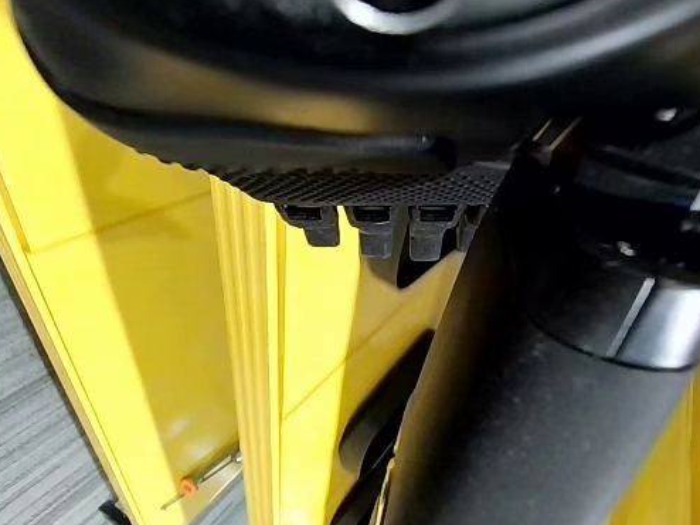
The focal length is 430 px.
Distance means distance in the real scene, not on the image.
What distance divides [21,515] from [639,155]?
143.3cm

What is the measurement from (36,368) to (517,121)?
3.740 feet

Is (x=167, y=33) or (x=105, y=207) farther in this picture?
(x=105, y=207)

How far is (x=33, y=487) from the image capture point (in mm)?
1084

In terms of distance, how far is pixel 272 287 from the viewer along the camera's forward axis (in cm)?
30.8

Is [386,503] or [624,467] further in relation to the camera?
[386,503]

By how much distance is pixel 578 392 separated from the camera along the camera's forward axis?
0.059m

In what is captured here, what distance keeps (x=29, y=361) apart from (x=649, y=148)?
1128mm

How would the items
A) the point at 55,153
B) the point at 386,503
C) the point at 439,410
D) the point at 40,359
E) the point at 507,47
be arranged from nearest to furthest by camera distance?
the point at 507,47, the point at 439,410, the point at 386,503, the point at 55,153, the point at 40,359

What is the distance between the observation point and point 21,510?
1.078 meters

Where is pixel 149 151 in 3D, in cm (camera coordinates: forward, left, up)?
(7.0, 2.9, 1.6)

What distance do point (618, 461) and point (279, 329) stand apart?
29.0cm

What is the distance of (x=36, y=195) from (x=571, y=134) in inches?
27.58

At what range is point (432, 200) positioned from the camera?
0.319 ft

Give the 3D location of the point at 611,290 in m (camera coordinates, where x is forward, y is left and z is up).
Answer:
(0.053, -0.034, -0.004)

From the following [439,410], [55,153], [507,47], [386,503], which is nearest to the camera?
[507,47]

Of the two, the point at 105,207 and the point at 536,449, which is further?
the point at 105,207

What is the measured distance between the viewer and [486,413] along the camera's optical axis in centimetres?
6.6

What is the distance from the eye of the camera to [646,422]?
0.194 feet

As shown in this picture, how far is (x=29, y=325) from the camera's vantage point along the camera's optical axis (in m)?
0.911

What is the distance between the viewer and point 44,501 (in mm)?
1137

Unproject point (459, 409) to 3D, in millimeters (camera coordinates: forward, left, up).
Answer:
(69, -18, -25)
